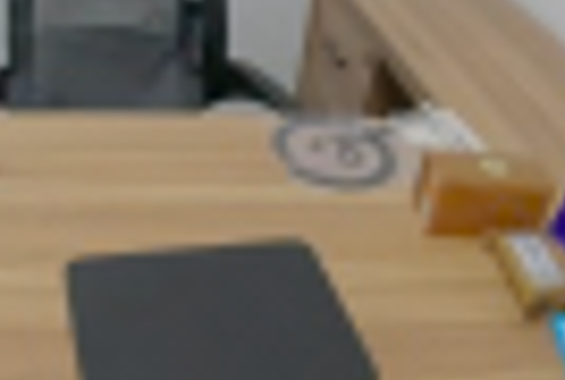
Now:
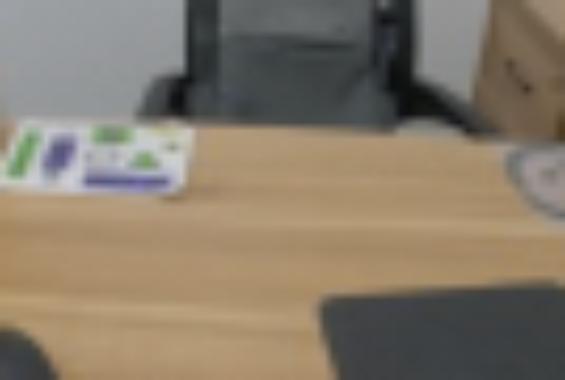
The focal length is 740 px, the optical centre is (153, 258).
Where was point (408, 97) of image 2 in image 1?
[219, 79]
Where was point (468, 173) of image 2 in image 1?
[234, 145]
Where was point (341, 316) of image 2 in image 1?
[83, 273]
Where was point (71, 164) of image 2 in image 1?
out of view
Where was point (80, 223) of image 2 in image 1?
out of view
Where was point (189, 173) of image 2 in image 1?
out of view
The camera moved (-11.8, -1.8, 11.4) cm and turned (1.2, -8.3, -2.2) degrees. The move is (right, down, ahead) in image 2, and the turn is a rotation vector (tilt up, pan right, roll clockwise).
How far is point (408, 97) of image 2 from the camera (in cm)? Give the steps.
In image 1: (219, 79)
Lens distortion: too large to triangulate
Estimated depth: about 127.8 cm
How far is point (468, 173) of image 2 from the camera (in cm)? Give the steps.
In image 1: (234, 145)
Lens distortion: too large to triangulate
Estimated depth: about 77.8 cm
